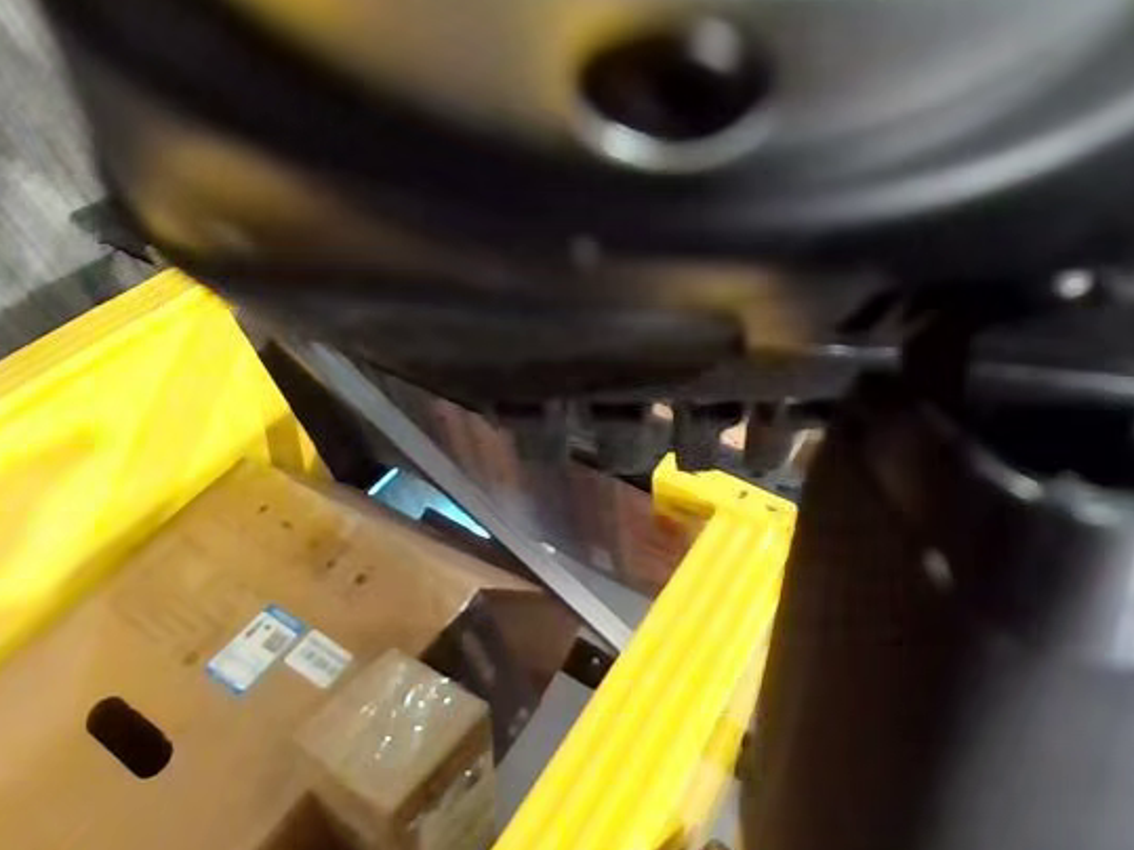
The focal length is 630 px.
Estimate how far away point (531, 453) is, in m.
0.108
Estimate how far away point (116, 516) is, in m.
0.478
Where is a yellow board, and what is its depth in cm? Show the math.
Location: (112, 419)
Edges: (4, 360), (126, 552)
Span in pixels = √((126 − 4)² + (552 − 360)²) = 227 px
True span ≈ 15.9 cm
Distance = focal length × true span / span in pixels = 630 × 15.9 / 227 = 44.1 cm
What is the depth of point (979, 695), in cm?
4.9
